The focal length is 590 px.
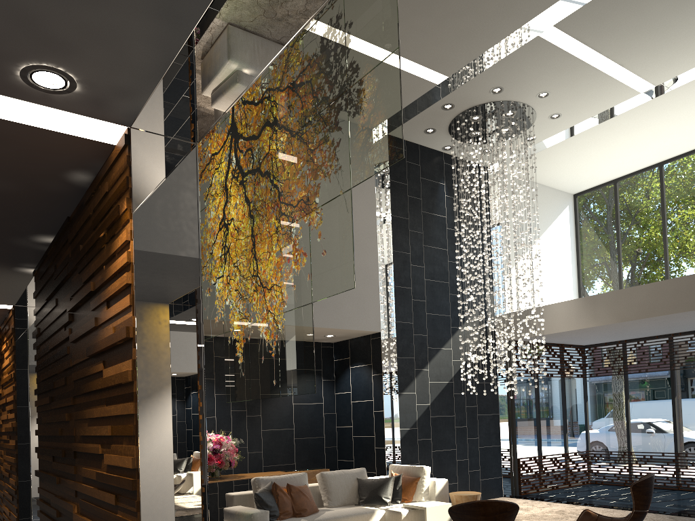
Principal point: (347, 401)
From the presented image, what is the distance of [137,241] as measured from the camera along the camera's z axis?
255cm

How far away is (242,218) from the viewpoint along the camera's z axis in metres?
4.45

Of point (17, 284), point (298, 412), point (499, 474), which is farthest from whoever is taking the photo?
point (499, 474)

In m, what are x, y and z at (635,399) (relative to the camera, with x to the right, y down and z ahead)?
(5.45, -0.03, 11.07)

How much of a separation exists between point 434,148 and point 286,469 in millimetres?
5837

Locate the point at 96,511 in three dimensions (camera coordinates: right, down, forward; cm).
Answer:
(-132, 58, 307)

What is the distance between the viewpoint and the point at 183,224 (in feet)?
8.78

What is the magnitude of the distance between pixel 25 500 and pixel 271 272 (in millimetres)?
3936

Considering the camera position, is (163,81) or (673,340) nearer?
(163,81)

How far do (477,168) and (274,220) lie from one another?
256 inches

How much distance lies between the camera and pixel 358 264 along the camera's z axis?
8719 millimetres

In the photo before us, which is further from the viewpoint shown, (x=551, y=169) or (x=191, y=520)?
(x=551, y=169)

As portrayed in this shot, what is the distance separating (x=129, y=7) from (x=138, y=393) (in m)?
1.40

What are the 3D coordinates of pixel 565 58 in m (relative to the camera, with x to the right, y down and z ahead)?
(2.74, -4.33, 7.38)

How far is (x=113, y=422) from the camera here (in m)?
2.81

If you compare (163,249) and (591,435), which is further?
(591,435)

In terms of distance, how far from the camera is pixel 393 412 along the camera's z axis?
29.5ft

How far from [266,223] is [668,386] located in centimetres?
911

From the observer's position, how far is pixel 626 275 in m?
11.2

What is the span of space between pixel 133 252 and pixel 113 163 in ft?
1.71

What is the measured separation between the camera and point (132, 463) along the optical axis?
8.19 ft

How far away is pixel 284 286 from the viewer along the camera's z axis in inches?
155

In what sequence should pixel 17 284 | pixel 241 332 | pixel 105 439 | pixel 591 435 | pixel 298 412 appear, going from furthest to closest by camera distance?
pixel 591 435 > pixel 298 412 > pixel 17 284 > pixel 241 332 > pixel 105 439
